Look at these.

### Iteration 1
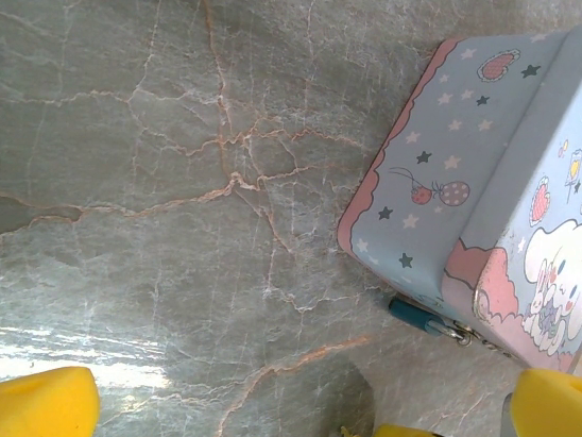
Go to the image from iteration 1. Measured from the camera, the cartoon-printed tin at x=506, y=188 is 15.2 cm away.
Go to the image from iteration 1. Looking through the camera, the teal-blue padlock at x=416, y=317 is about 23.0 cm away.

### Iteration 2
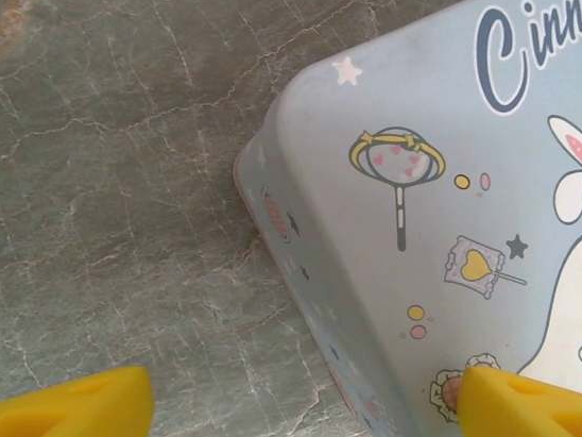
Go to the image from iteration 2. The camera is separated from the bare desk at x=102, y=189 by 14.1 cm.
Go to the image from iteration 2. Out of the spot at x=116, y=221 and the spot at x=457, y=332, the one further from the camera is the spot at x=116, y=221.
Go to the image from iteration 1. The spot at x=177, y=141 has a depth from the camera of 14.1 cm.
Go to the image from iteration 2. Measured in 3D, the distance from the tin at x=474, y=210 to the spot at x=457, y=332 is 2.7 cm.
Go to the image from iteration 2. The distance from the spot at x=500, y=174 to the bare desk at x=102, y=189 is 12.0 cm.
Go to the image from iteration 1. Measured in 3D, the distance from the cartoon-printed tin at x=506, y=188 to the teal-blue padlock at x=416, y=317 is 10.2 cm.
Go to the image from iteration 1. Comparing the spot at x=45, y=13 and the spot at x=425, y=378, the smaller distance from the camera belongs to the spot at x=45, y=13.
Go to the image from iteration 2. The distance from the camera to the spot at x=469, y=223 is 9.2 cm.
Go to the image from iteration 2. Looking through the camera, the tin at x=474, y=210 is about 9.2 cm away.
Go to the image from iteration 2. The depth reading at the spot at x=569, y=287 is 10.0 cm.
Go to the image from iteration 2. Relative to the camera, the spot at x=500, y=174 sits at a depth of 9.4 cm.
